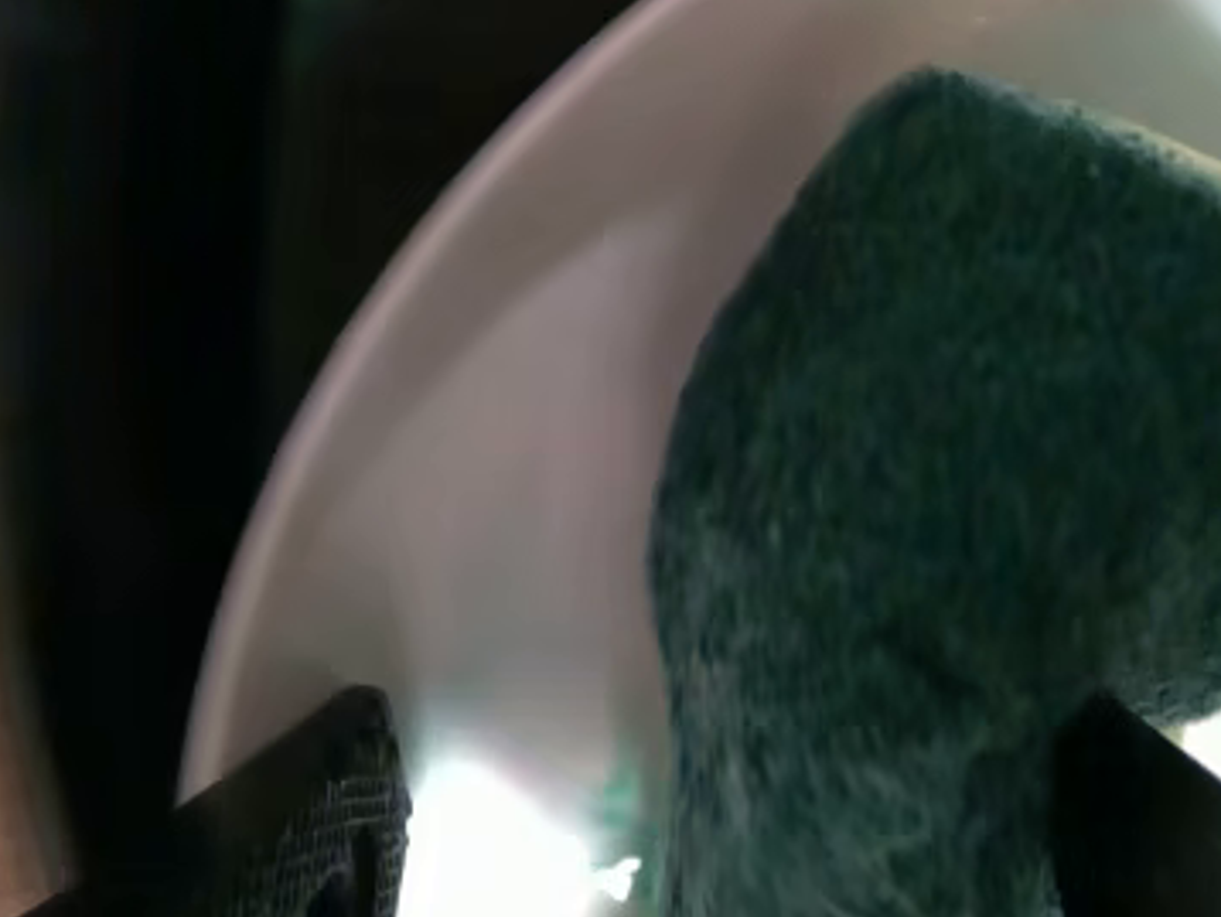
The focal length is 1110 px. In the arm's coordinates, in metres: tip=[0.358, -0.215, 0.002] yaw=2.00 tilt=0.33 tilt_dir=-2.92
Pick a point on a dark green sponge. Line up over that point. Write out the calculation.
Dark green sponge: at (1055, 495)
Spot straight below the gripper: (706, 715)
Error right in the picture ~ 0.028 m
Error up in the picture ~ 0.023 m
Picture right, in the arm's axes = (cos(yaw), sin(yaw)) = (cos(2.00), sin(2.00)) = (-0.416, 0.909)
Picture up, in the arm's axes = (-sin(yaw), cos(yaw)) = (-0.909, -0.416)
Move = error right * picture right + error up * picture up = 0.028 * (-0.416, 0.909) + 0.023 * (-0.909, -0.416) = (-0.033, 0.016) m
Goal = tip + move = (0.358, -0.215) + (-0.033, 0.016) = (0.325, -0.199) m
Length of the move = sqrt((-0.033)**2 + 0.016**2) = 0.037 m
Already lined up (within 0.02 m)? 0.037 >= 0.02, so no
